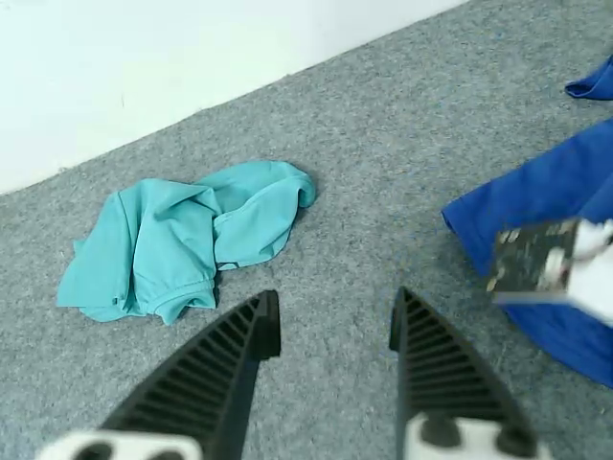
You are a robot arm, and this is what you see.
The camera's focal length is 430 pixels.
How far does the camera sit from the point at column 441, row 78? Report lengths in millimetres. around 425 millimetres
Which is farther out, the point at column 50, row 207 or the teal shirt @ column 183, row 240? the point at column 50, row 207
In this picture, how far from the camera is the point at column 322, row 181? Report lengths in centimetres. around 41.0 centimetres
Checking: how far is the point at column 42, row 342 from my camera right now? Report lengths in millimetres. around 414 millimetres
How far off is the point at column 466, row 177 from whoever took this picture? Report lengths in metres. around 0.371 metres
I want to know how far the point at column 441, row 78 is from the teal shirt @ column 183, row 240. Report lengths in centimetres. around 29.0 centimetres
